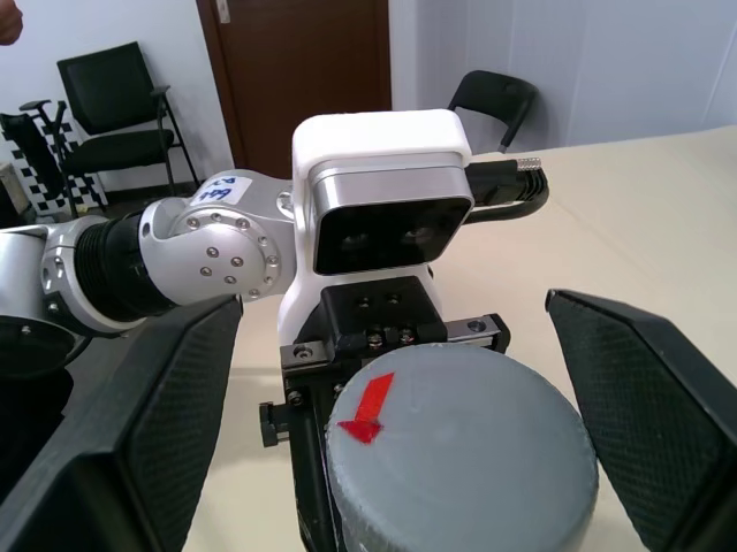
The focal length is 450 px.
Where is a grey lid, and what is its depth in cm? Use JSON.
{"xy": [479, 462], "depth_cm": 7.5}
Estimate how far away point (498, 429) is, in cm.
8.0
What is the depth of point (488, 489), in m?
0.07
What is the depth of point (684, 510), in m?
0.06
